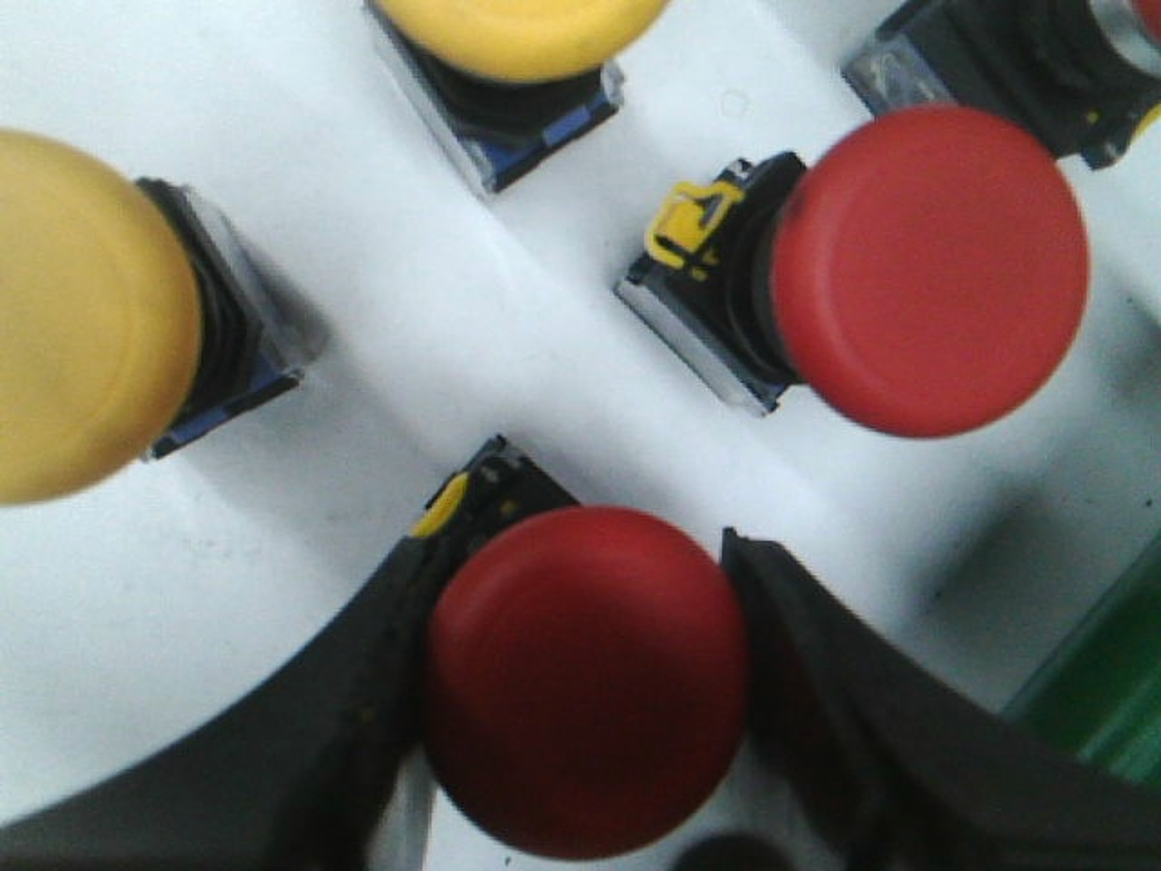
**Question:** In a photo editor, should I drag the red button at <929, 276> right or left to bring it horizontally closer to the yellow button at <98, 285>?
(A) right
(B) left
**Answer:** (B)

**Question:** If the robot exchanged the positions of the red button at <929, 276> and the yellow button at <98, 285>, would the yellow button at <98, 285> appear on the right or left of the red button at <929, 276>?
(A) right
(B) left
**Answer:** (A)

